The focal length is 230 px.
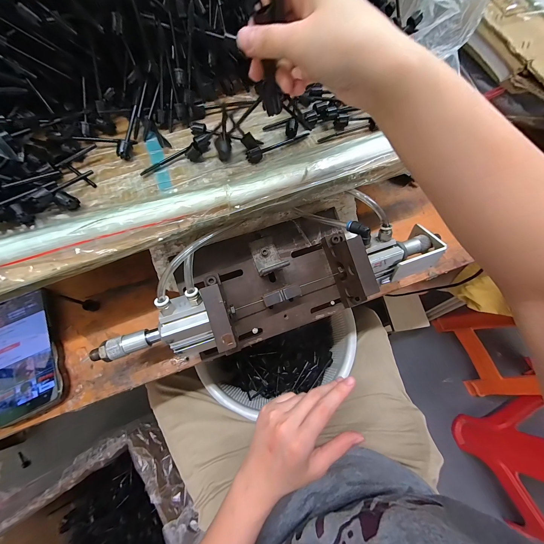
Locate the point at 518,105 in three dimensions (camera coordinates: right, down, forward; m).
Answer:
(0.499, -0.337, 0.472)

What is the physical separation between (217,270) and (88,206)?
0.505ft

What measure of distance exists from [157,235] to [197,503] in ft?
1.423

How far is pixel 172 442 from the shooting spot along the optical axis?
42.7 centimetres

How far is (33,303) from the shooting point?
1.080 feet

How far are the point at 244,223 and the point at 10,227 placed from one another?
0.246m

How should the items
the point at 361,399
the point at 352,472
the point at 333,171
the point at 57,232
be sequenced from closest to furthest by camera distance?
the point at 57,232 → the point at 333,171 → the point at 352,472 → the point at 361,399

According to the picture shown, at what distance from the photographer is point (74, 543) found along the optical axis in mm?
548

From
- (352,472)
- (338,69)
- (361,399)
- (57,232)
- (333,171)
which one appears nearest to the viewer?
(338,69)

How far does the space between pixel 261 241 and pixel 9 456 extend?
1219 millimetres

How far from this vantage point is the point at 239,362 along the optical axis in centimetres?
51.4

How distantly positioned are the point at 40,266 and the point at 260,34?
0.278 meters

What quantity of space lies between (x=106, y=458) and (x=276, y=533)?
0.418 m

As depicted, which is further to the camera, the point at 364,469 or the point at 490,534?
the point at 364,469

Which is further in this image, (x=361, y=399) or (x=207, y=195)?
(x=361, y=399)

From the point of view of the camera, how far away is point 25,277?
219 millimetres

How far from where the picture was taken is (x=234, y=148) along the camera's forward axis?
285mm

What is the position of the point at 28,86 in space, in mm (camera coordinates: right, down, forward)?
(-251, -191, 240)

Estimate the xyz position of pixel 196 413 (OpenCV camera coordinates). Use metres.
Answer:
(-0.139, 0.260, 0.428)

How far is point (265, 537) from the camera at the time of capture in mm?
294

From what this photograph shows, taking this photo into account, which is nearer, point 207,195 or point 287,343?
point 207,195

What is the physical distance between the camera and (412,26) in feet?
1.068

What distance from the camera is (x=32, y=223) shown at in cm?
22.9
